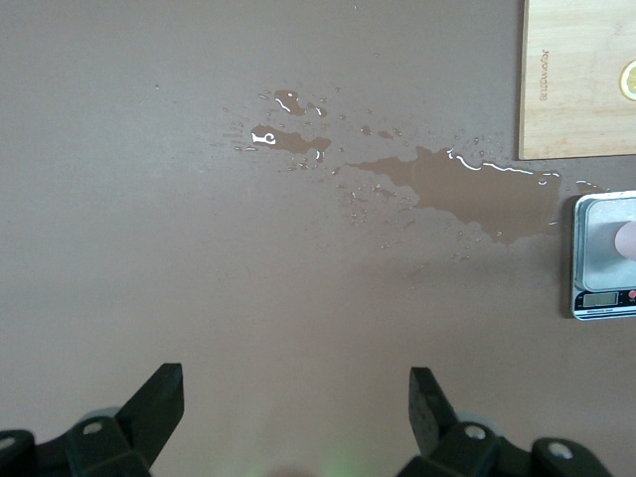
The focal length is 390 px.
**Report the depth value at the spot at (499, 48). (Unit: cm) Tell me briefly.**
That's 56.3 centimeters.

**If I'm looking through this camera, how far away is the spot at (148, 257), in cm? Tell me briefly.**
62.5 centimeters from the camera.

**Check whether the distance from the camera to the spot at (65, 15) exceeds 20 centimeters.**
yes

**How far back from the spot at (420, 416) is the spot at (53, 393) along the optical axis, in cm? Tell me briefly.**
Around 53.6 centimeters, I think.

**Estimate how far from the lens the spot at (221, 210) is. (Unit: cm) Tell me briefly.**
61.0 centimeters, roughly.

